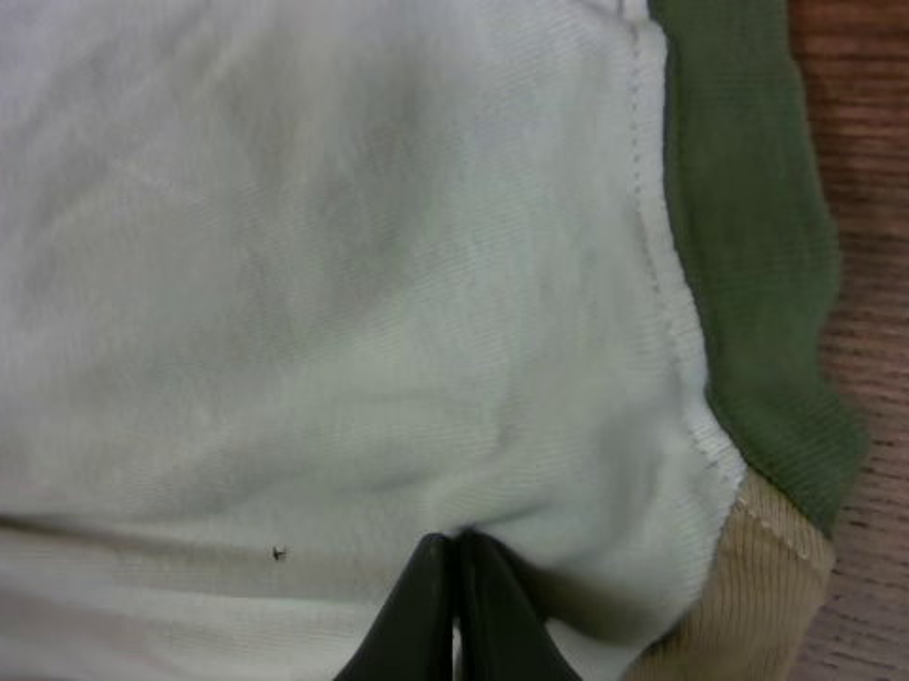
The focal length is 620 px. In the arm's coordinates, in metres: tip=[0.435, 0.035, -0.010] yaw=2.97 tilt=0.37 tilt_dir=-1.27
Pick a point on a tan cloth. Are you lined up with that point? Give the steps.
Tan cloth: at (733, 642)
Spot straight below the gripper: (473, 549)
Gap right in the picture ≈ 0.039 m
Gap up in the picture ≈ -0.009 m
Picture right, in the arm's axes = (cos(yaw), sin(yaw)) = (cos(2.97), sin(2.97)) = (-0.985, 0.171)
Picture up, in the arm's axes = (-sin(yaw), cos(yaw)) = (-0.171, -0.985)
Move = gap right × picture right + gap up × picture up = 0.039 × (-0.985, 0.171) + (-0.009) × (-0.171, -0.985) = (-0.037, 0.016) m
Goal = tip + move = (0.435, 0.035) + (-0.037, 0.016) = (0.398, 0.051) m
Length of the move = √((-0.037)² + 0.016²) = 0.040 m
Lined up (within 0.02 m)? 0.040 ≥ 0.02, so no
